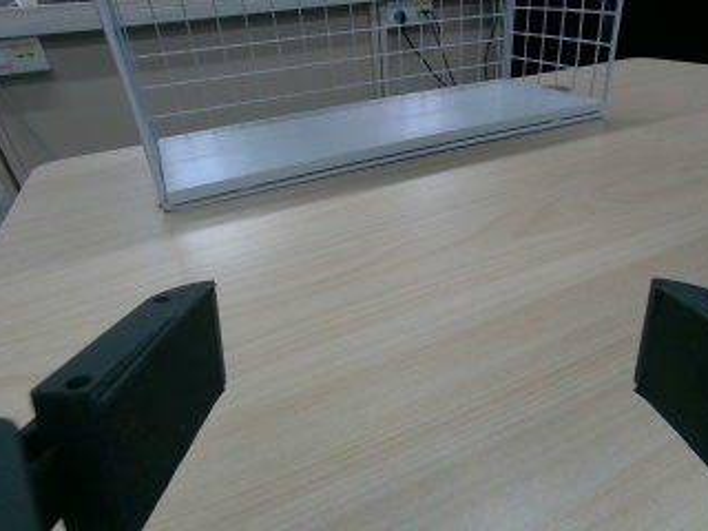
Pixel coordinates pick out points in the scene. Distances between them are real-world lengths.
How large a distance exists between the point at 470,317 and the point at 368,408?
0.217 ft

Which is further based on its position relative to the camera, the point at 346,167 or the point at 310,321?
the point at 346,167

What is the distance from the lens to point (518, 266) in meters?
0.24

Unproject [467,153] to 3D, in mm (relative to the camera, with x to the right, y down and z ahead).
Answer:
(94, -92, 388)

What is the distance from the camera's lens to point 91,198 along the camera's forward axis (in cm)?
38.5

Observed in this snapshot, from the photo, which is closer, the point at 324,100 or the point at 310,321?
the point at 310,321

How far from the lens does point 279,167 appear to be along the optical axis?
352 mm

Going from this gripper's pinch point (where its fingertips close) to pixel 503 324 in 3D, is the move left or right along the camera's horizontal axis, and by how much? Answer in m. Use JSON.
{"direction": "right", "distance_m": 0.047}

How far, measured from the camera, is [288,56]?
5.231ft

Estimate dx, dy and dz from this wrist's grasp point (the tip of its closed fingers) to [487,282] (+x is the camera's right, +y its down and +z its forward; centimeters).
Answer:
(4.8, 0.1, 12.1)

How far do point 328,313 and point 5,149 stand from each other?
1588 millimetres

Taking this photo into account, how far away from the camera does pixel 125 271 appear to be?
10.97 inches

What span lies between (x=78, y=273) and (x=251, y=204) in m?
0.11

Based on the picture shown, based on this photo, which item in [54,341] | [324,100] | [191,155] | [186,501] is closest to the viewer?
[186,501]

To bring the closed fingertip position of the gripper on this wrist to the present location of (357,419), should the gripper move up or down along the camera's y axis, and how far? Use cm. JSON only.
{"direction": "down", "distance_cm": 4.7}

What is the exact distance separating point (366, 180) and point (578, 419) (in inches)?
9.53

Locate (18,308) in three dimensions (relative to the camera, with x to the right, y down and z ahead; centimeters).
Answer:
(-17.0, 2.2, 25.7)

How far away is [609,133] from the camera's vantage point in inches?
15.73

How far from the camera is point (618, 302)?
0.21 metres

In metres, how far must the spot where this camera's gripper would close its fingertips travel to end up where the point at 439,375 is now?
0.08

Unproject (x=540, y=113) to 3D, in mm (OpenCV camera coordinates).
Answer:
(168, -136, 419)

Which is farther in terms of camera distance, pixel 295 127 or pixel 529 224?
pixel 295 127

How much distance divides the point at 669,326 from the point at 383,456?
106 millimetres

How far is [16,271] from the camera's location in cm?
29.2

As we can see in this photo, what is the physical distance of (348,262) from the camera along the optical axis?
0.863 ft

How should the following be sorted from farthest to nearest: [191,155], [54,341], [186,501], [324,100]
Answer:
[324,100] → [191,155] → [54,341] → [186,501]

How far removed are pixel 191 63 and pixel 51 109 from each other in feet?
1.34
